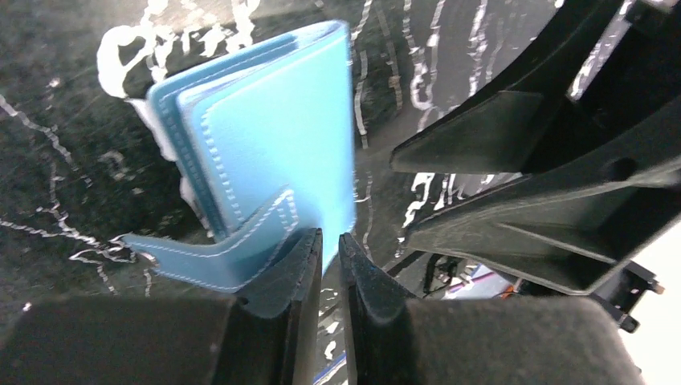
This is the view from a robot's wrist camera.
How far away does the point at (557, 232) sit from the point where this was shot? 14.2 cm.
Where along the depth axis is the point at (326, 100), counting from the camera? 13.0 cm.
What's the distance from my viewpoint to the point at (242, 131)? 10.3 cm.
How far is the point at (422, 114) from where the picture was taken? 21.5 cm.
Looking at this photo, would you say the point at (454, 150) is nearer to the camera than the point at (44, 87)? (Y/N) N.
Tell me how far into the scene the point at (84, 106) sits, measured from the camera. 10.1 cm.
